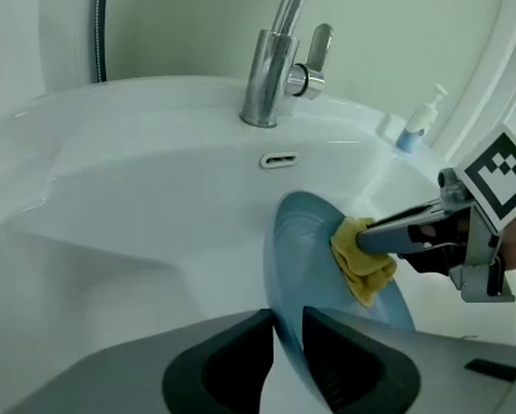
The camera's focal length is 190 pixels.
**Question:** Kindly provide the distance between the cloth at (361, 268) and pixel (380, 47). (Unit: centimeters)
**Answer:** Around 62 cm.

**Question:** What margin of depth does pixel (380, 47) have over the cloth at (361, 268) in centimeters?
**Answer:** Around 21 cm.

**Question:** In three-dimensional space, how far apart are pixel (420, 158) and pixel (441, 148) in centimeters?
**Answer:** Around 93 cm.

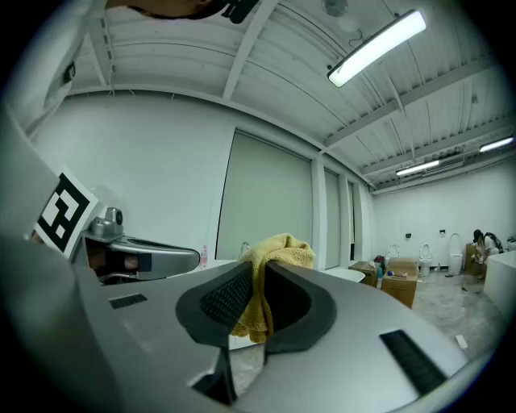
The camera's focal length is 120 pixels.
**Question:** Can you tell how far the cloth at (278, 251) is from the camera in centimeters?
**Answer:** Around 11 cm.

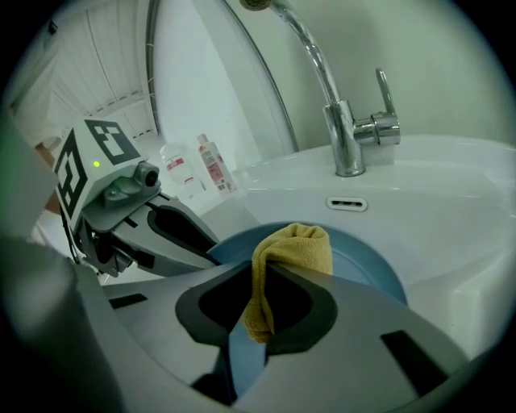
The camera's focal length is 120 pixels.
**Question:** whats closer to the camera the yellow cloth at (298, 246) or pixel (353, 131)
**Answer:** The yellow cloth at (298, 246).

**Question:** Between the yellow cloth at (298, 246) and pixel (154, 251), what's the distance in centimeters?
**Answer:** Around 12 cm.

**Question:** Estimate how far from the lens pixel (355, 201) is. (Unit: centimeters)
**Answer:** Around 13 cm.

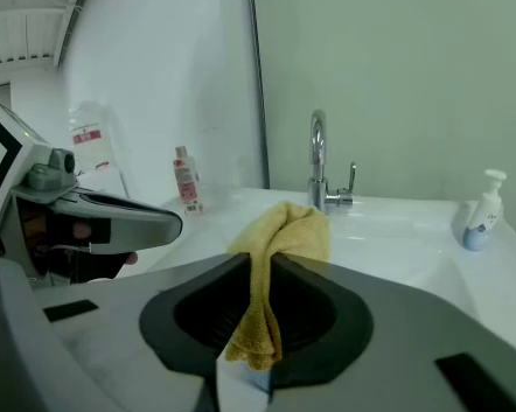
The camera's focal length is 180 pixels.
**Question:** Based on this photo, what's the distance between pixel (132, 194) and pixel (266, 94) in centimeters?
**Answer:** Around 117 cm.

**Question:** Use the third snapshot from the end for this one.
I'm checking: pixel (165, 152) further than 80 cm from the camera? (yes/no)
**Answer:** Yes.

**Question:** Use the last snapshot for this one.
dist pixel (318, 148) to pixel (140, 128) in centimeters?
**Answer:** Around 91 cm.

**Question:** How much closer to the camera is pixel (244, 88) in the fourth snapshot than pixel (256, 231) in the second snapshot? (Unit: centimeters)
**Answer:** 105 cm.

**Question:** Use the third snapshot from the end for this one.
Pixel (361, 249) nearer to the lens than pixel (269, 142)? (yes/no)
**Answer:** No.

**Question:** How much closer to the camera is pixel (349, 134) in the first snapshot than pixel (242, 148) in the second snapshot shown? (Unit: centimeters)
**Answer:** 140 cm.

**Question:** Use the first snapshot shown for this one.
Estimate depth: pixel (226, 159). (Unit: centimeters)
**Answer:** Around 19 cm.

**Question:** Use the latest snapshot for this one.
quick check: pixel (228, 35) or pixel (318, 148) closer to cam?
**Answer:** Pixel (318, 148).

